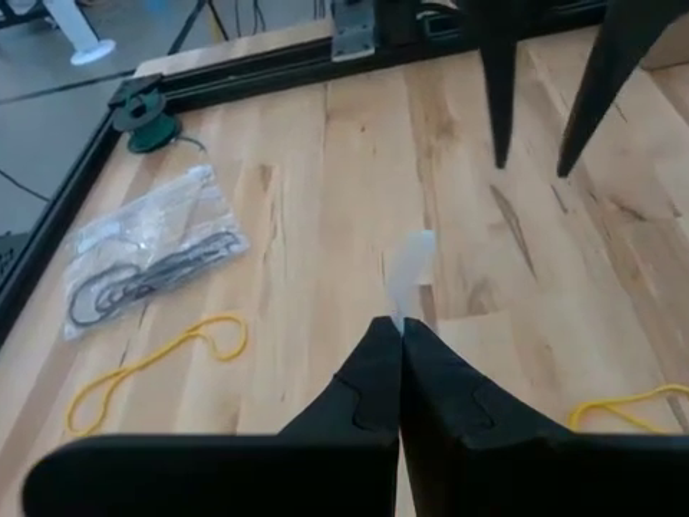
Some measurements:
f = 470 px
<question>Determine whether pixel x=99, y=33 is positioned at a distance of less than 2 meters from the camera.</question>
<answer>No.</answer>
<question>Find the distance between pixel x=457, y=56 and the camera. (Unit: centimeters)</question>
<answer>52.4 centimeters.</answer>
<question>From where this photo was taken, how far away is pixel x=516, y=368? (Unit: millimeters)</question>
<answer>274 millimeters.</answer>
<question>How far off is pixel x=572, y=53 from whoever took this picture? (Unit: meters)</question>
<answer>0.475 meters.</answer>
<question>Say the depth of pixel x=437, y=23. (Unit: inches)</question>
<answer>21.3 inches.</answer>
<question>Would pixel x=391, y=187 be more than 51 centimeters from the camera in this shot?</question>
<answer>No.</answer>
